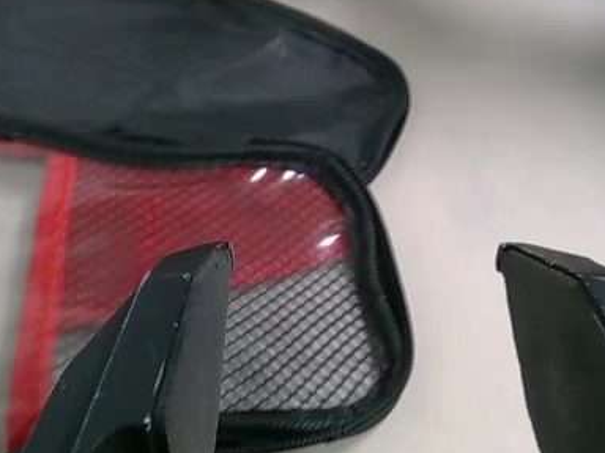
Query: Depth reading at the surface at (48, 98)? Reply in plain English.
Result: 10.6 inches.
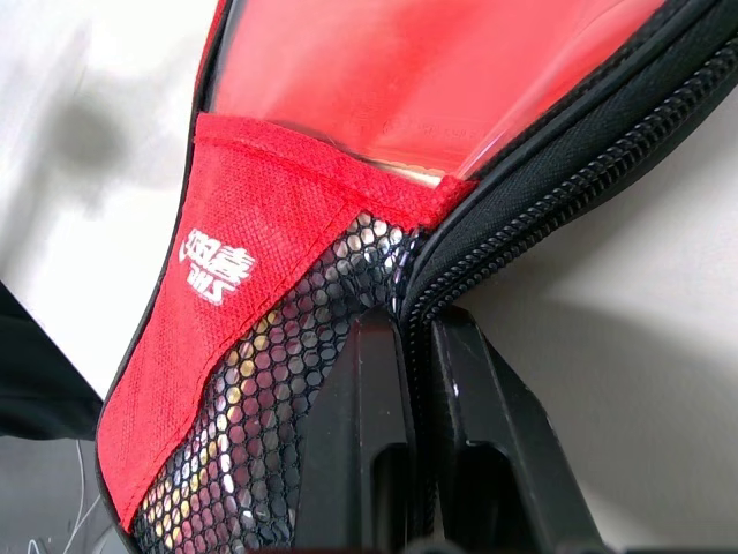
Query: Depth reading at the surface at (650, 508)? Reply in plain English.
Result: 3.3 inches.
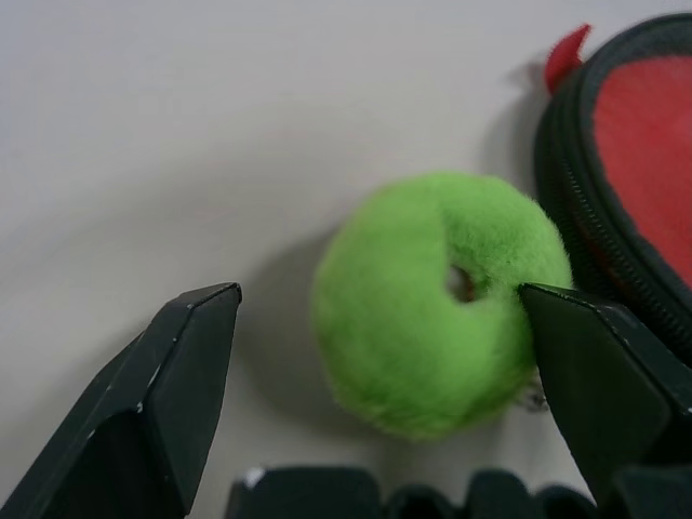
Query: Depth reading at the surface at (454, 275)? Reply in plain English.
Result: 4.2 inches.
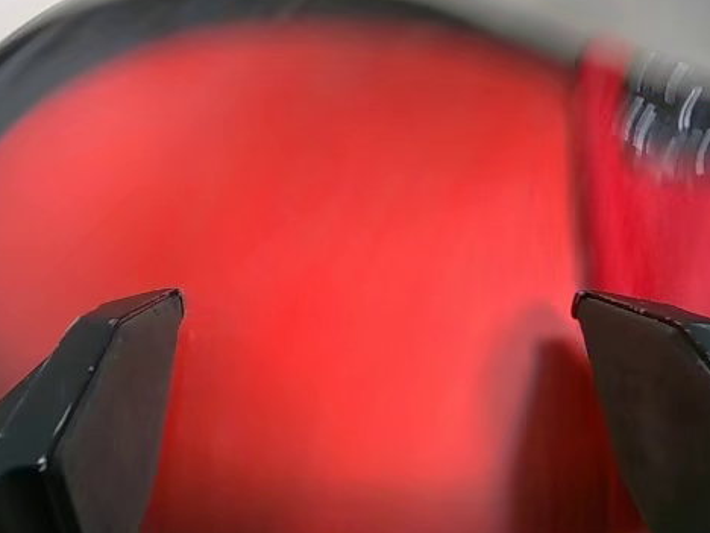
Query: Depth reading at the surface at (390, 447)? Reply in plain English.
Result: 3.9 inches.
